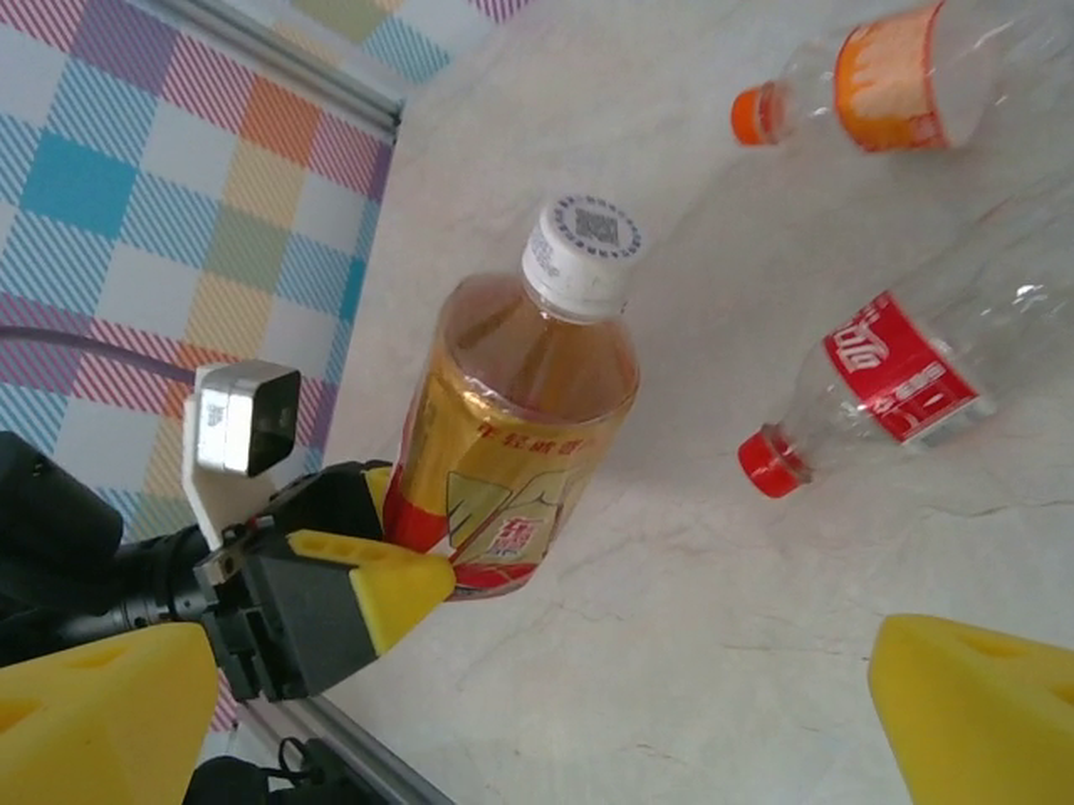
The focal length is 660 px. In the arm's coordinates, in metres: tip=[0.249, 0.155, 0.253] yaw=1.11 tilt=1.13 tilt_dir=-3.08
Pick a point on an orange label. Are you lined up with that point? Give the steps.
Orange label: at (885, 101)
Spot straight below the gripper: (1010, 685)
Error right in the picture ≈ 0.031 m, after correcting for the viewing angle (in raw pixels, the point is left of the landing spot)
Error up in the picture ≈ 0.228 m
Picture right, in the arm's axes = (cos(yaw), sin(yaw)) = (cos(1.11), sin(1.11)) = (0.445, 0.896)
Picture up, in the arm's axes = (-sin(yaw), cos(yaw)) = (-0.896, 0.445)
Move = error right × picture right + error up × picture up = 0.031 × (0.445, 0.896) + 0.228 × (-0.896, 0.445) = (-0.190, 0.129) m
Target = tip + move = (0.249, 0.155) + (-0.190, 0.129) = (0.059, 0.284) m
Length of the move = √((-0.190)² + 0.129²) = 0.230 m
Lined up (within 0.02 m)? 0.230 ≥ 0.02, so no
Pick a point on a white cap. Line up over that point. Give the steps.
White cap: at (588, 247)
Spot straight below the gripper: (1010, 685)
Error right in the picture ≈ -0.013 m
Error up in the picture ≈ 0.095 m
Picture right, in the arm's axes = (cos(yaw), sin(yaw)) = (cos(1.11), sin(1.11)) = (0.445, 0.896)
Picture up, in the arm's axes = (-sin(yaw), cos(yaw)) = (-0.896, 0.445)
Move = error right × picture right + error up × picture up = -0.013 × (0.445, 0.896) + 0.095 × (-0.896, 0.445) = (-0.091, 0.031) m
Target = tip + move = (0.249, 0.155) + (-0.091, 0.031) = (0.158, 0.186) m
Length of the move = √((-0.091)² + 0.031²) = 0.096 m
Lined up to begin with (within 0.02 m)? 0.096 ≥ 0.02, so no
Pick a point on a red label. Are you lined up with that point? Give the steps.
Red label: at (893, 369)
Spot straight below the gripper: (1010, 685)
Error right in the picture ≈ 0.006 m, after correcting for the viewing angle (in raw pixels, the point is left of the landing spot)
Error up in the picture ≈ 0.107 m
Picture right, in the arm's axes = (cos(yaw), sin(yaw)) = (cos(1.11), sin(1.11)) = (0.445, 0.896)
Picture up, in the arm's axes = (-sin(yaw), cos(yaw)) = (-0.896, 0.445)
Move = error right × picture right + error up × picture up = 0.006 × (0.445, 0.896) + 0.107 × (-0.896, 0.445) = (-0.093, 0.053) m
Target = tip + move = (0.249, 0.155) + (-0.093, 0.053) = (0.156, 0.208) m
Length of the move = √((-0.093)² + 0.053²) = 0.107 m
Lined up (within 0.02 m)? 0.107 ≥ 0.02, so no
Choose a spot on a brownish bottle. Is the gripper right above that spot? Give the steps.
Brownish bottle: at (524, 398)
Spot straight below the gripper: (1010, 685)
Error right in the picture ≈ -0.050 m
Error up in the picture ≈ 0.071 m
Picture right, in the arm's axes = (cos(yaw), sin(yaw)) = (cos(1.11), sin(1.11)) = (0.445, 0.896)
Picture up, in the arm's axes = (-sin(yaw), cos(yaw)) = (-0.896, 0.445)
Move = error right × picture right + error up × picture up = -0.050 × (0.445, 0.896) + 0.071 × (-0.896, 0.445) = (-0.086, -0.013) m
Target = tip + move = (0.249, 0.155) + (-0.086, -0.013) = (0.163, 0.142) m
Length of the move = √((-0.086)² + (-0.013)²) = 0.087 m
Lined up (within 0.02 m)? 0.087 ≥ 0.02, so no
